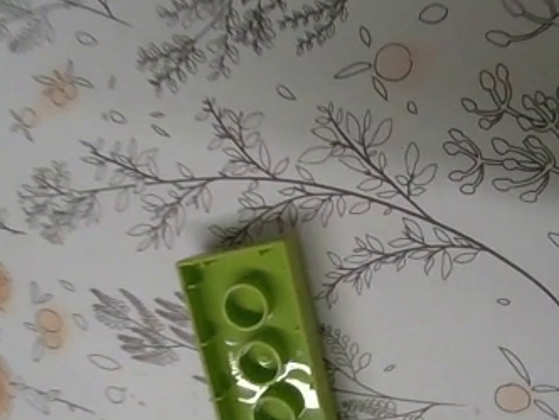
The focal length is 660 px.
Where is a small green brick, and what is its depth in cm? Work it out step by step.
Location: (250, 299)
Opposite edges: (207, 376), (320, 351)
Size in pixels = sqrt((320 - 207)^2 + (376 - 351)^2) = 116 px
Real size: about 3.3 cm
Depth = focal length * real size / size in pixels = 660 * 3.3 / 116 = 18.8 cm
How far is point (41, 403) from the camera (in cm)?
22.4
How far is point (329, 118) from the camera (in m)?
0.168
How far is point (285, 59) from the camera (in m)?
0.169
